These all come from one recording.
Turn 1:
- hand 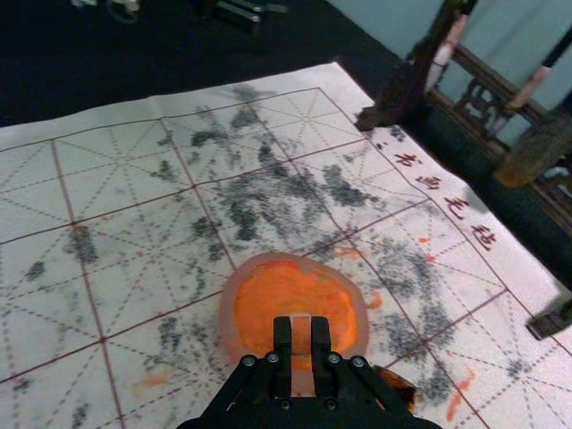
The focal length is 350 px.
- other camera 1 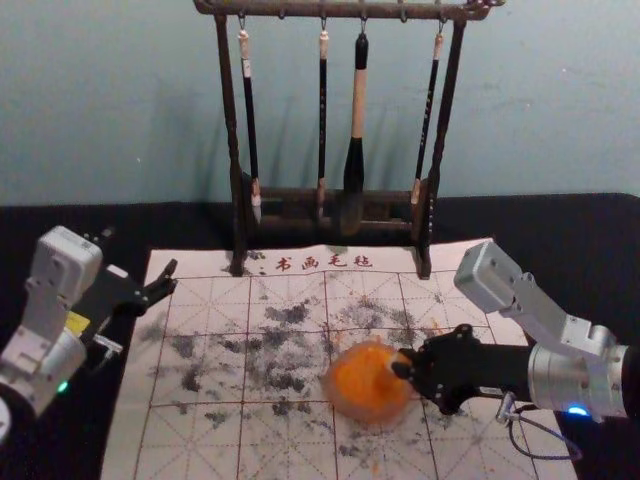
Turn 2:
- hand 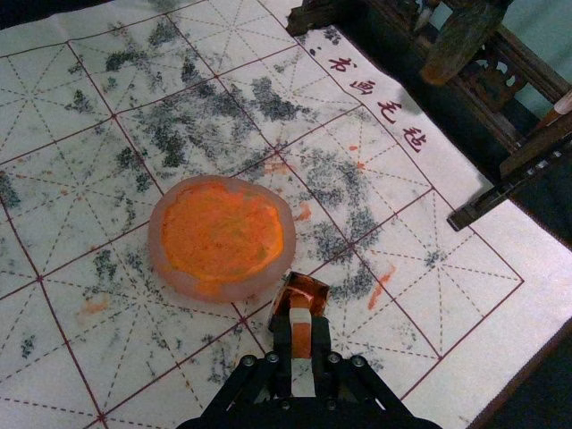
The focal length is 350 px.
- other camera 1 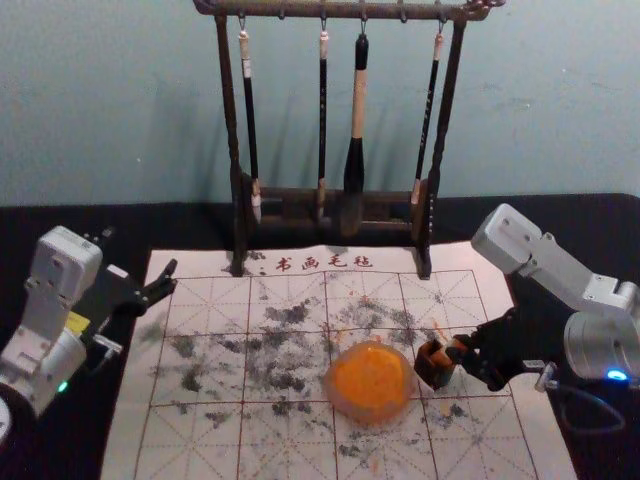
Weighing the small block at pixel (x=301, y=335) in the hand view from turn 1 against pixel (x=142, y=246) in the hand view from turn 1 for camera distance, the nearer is the small block at pixel (x=301, y=335) in the hand view from turn 1.
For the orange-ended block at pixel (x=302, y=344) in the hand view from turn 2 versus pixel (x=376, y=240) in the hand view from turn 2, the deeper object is pixel (x=376, y=240) in the hand view from turn 2.
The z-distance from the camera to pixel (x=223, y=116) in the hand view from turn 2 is 30.7 centimetres.
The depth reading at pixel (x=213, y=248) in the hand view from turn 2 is 24.0 centimetres.
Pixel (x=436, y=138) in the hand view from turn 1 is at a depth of 39.8 centimetres.
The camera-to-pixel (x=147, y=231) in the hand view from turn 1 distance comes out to 27.6 centimetres.
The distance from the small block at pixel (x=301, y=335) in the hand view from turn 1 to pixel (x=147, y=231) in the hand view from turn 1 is 17.3 centimetres.
